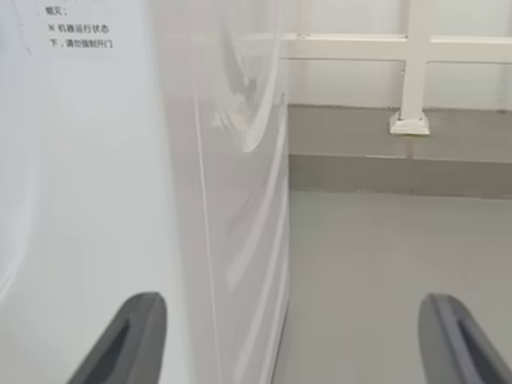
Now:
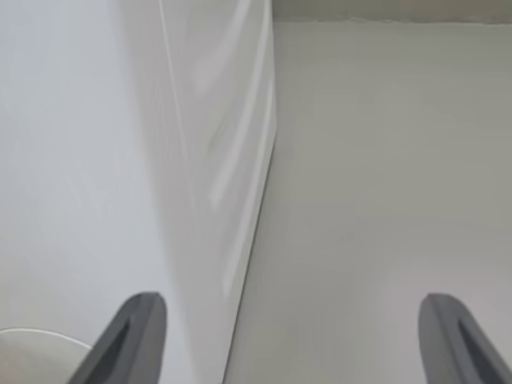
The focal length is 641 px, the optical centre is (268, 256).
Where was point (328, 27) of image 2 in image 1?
[338, 198]
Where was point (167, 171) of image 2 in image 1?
[204, 362]
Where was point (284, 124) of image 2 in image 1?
[297, 288]
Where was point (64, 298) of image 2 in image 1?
out of view
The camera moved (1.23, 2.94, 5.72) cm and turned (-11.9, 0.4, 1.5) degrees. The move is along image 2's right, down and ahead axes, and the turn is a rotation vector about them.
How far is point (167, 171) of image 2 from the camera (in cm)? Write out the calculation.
Same point in image 1: (204, 362)
Lens distortion: small
With the camera's turn undone = (204, 362) rotated by (11.9, -0.4, -1.5) degrees = (201, 230)
Shift in y = 230 − 171 = 59 px
Pixels from centre = 230 − 256 = -26 px
Depth = (focal length × move down − pixels from centre × move ahead) / shift = (641 × 2.94 − (-26) × 5.72) / 59 = (1884.54 − (-148.72)) / 59 = 2033.26 / 59 = 34.5 cm
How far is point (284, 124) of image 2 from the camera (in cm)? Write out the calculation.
Same point in image 1: (297, 288)
Lens distortion: small
With the camera's turn undone = (297, 288) rotated by (11.9, -0.4, -1.5) degrees = (292, 153)
Shift in y = 153 − 124 = 29 px
Pixels from centre = 153 − 256 = -103 px
Depth = (focal length × move down − pixels from centre × move ahead) / shift = (641 × 2.94 − (-103) × 5.72) / 29 = (1884.54 − (-589.16)) / 29 = 2473.7 / 29 = 85.3 cm
